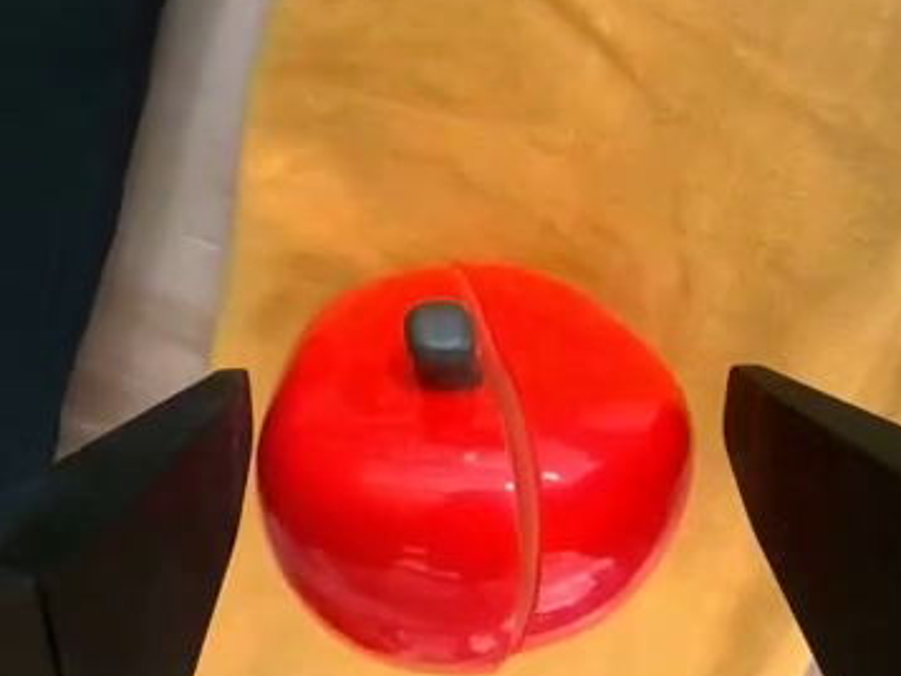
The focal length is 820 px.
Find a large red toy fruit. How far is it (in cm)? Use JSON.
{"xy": [473, 445], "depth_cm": 9.5}
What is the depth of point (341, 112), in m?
0.124
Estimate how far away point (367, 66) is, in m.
0.121
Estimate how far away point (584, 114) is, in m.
0.123
